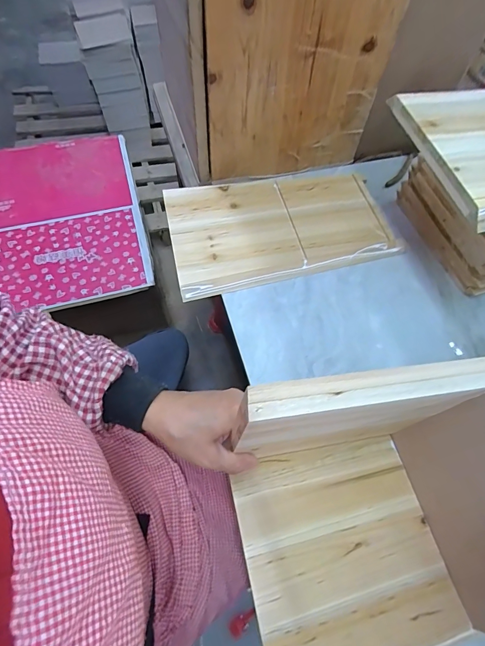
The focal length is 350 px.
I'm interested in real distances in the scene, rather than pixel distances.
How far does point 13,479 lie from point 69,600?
0.214ft

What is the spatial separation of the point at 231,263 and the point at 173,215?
13.9 centimetres

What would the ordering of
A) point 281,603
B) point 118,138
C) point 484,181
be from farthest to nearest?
point 118,138
point 484,181
point 281,603

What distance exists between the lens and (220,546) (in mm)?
496

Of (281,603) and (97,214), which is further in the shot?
(97,214)

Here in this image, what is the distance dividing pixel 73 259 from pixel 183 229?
473 mm

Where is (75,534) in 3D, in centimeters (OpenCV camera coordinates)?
(-9.1, 11.5, 19.2)

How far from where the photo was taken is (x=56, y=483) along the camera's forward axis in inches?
7.71

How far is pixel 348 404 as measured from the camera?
24.0 centimetres

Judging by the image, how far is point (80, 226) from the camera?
3.157ft

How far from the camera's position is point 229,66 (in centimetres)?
49.3

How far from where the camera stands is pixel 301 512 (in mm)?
384

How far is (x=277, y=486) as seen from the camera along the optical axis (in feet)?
1.294

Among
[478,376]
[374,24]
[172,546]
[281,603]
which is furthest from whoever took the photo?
[374,24]

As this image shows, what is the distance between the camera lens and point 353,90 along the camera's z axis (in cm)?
57.5

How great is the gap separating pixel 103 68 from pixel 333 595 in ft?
5.435

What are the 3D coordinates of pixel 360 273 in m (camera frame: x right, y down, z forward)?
(0.190, -0.079, 0.565)

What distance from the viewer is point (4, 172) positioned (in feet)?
3.464

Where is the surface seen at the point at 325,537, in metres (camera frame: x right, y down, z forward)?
(0.088, 0.227, 0.374)

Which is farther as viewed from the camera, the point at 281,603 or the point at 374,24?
the point at 374,24

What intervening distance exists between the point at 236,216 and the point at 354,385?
427 millimetres

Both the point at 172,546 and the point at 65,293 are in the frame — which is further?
the point at 65,293

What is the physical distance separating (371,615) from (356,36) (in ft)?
2.330
